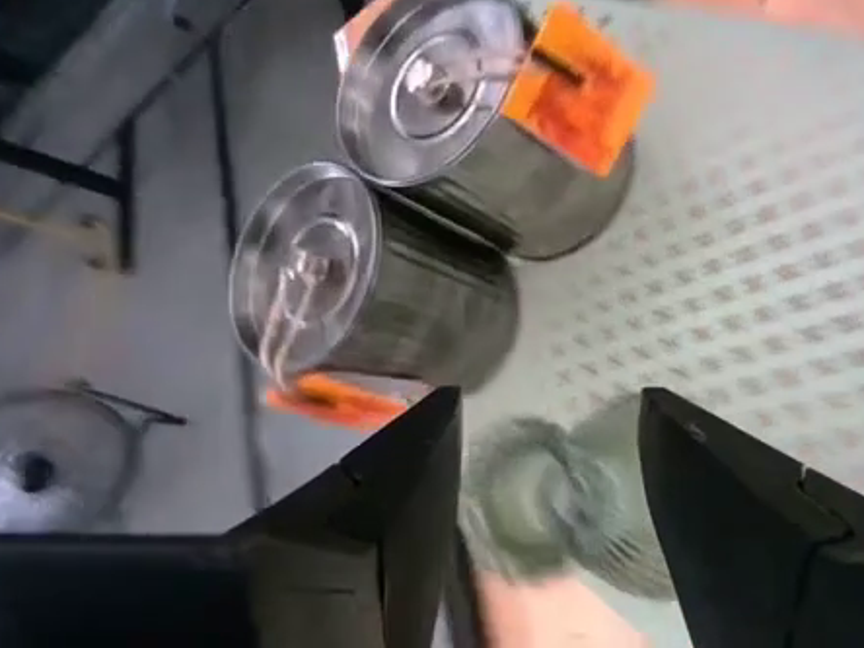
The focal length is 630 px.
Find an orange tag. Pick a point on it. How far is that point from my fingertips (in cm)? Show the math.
Where the fingertips would meet: pixel (548, 415), depth ≈ 11.0 cm
Orange tag: pixel (582, 113), depth ≈ 19.7 cm
Ahead = object depth - fingertip depth = 19.7 - 11.0 = 8.7 cm
Right of the fingertips ≈ 1.9 cm
Down from the fingertips ≈ -7.9 cm
Straight-line distance = √(ahead² + right² + down²) = √(8.7² + 1.9² + (-7.9)²) = 11.9 cm
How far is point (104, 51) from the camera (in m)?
3.13
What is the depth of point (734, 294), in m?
0.22
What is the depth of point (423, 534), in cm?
7.4
